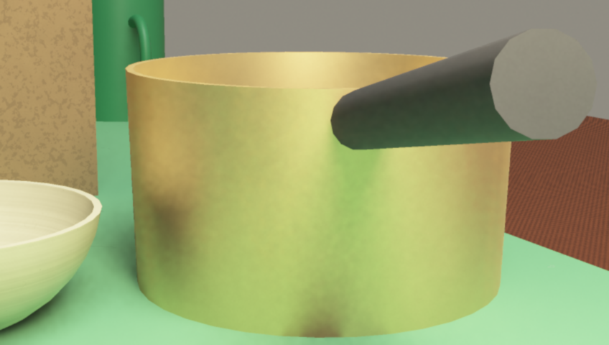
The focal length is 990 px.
* **the surface at 519,93 camera depth:** 0.19m.
* **farther of the pot @ 325,208 and the surface at 98,60:** The surface at 98,60.
* **Euclidean the pot @ 325,208–the surface at 100,134:** 0.51m.
* **the surface at 100,134 camera depth:** 0.84m.
* **the surface at 91,300 depth estimate:** 0.42m.
* **the surface at 54,137 camera depth:** 0.59m.
* **d(the surface at 533,118, the surface at 87,8):** 0.44m.
* **dist the surface at 91,300 to the surface at 519,93:** 0.27m.
